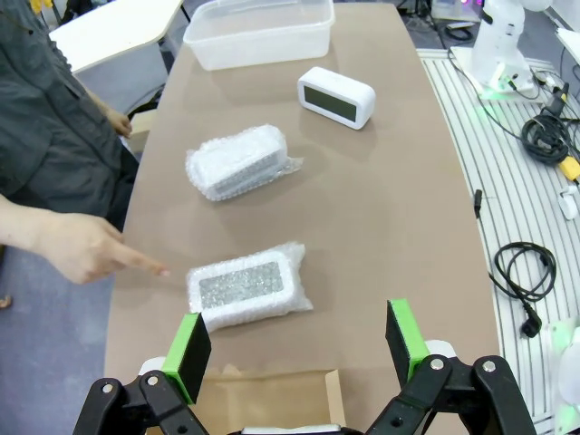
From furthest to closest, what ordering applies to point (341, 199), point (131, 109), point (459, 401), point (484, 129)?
1. point (131, 109)
2. point (484, 129)
3. point (341, 199)
4. point (459, 401)

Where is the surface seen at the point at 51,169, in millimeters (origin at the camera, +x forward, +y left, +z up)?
(515, 469, 105)

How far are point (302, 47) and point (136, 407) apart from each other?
0.702 metres

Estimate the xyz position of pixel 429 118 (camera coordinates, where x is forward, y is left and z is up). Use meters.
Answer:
(0.566, -0.258, 0.198)

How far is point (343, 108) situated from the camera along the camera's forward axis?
543 mm

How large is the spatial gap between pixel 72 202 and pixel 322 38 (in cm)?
62.2

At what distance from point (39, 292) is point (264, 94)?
75.77 inches

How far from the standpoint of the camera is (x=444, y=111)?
0.739m

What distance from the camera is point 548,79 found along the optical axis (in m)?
0.760

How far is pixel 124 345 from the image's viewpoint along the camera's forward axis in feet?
1.477

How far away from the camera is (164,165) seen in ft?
1.944

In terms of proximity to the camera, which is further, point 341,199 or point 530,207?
point 530,207

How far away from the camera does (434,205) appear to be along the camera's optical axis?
1.603 feet

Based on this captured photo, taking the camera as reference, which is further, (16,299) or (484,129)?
(16,299)

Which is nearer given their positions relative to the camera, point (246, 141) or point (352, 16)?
point (246, 141)

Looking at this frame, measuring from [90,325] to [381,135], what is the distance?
1.688m

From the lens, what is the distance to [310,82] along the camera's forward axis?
0.542m

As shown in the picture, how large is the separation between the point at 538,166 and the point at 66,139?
107.1 cm

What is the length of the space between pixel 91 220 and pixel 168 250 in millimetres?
161

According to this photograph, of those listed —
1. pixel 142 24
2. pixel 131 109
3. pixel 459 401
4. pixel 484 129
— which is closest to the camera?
pixel 459 401

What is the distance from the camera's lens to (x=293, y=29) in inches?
22.88

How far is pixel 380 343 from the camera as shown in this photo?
0.412m

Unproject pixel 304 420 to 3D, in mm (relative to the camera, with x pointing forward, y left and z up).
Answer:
(377, -16, -258)
